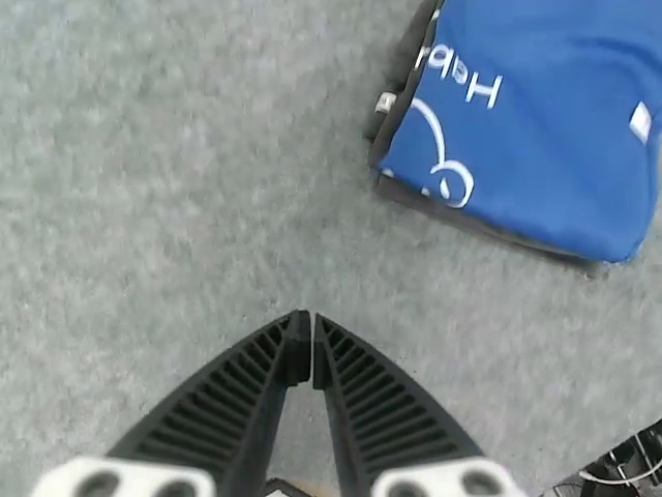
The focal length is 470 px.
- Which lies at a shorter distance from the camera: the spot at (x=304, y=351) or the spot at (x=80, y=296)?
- the spot at (x=304, y=351)
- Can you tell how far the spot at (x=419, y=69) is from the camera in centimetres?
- 27.2 centimetres
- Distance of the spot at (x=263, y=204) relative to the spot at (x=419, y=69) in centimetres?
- 12.1 centimetres
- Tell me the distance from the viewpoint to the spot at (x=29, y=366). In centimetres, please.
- 27.0 centimetres
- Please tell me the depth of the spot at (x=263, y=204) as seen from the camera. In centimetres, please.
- 28.1 centimetres
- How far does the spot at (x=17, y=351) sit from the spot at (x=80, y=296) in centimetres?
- 4.7 centimetres
